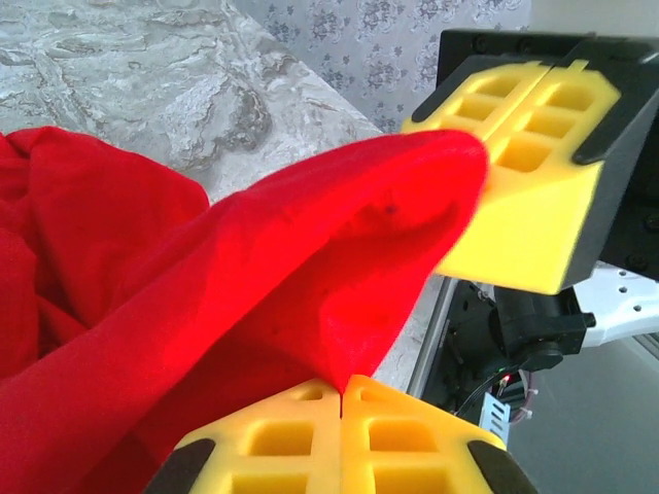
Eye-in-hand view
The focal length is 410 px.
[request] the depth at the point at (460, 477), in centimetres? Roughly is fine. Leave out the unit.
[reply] 5
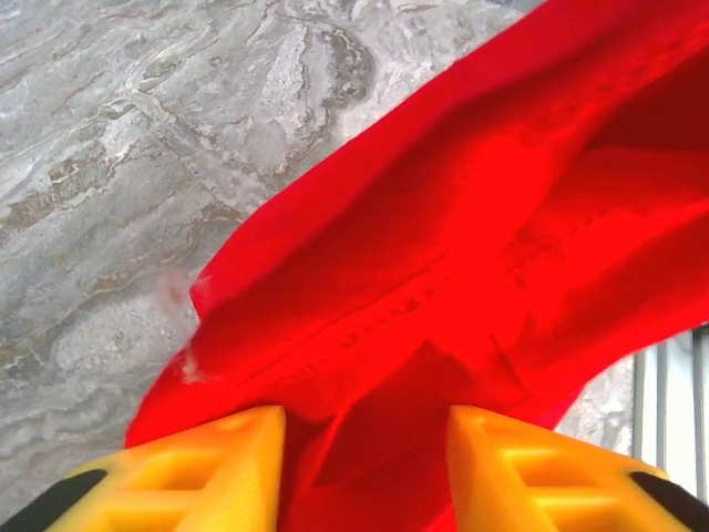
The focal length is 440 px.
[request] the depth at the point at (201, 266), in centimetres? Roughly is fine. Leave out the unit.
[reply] 34
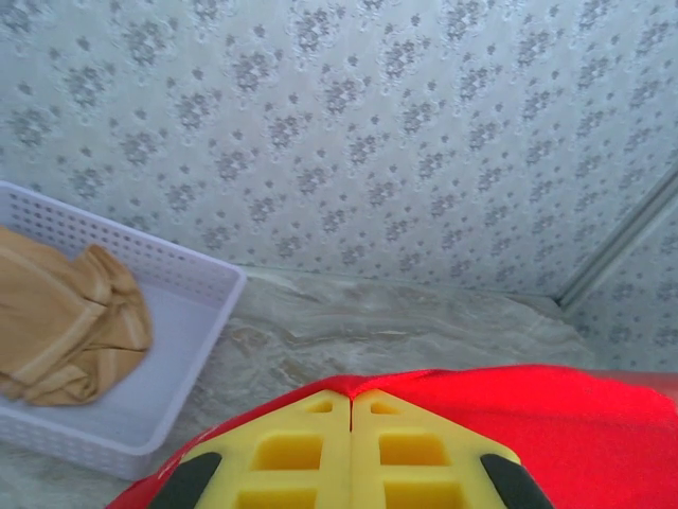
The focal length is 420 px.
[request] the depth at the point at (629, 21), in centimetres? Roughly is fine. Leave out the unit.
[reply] 55
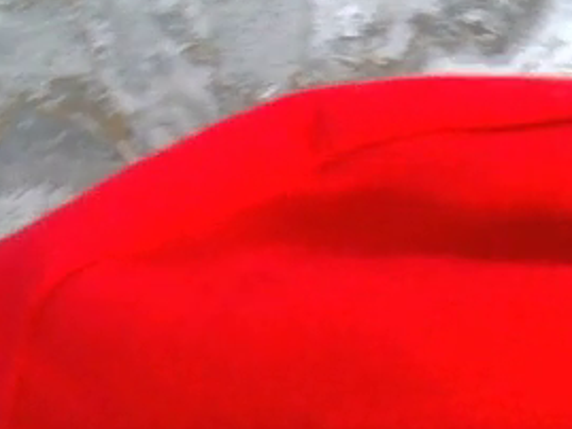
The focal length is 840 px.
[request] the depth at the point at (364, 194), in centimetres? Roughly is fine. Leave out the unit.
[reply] 8
